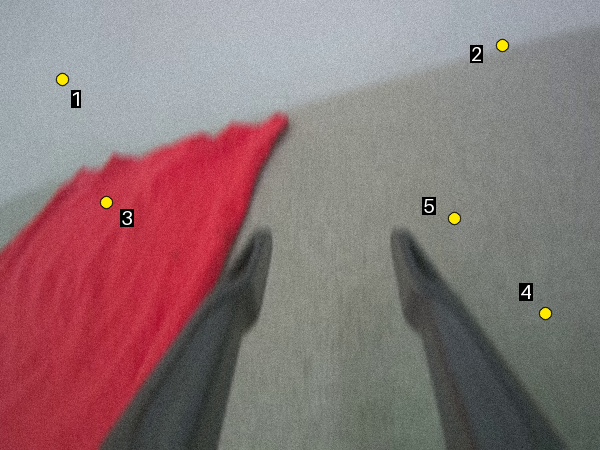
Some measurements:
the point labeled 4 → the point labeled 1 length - 72.5 cm.
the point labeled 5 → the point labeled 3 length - 34.4 cm.
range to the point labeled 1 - 54.1 cm.
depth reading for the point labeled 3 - 34.2 cm.
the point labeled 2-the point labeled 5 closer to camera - The point labeled 5.
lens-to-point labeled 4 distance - 12.1 cm.
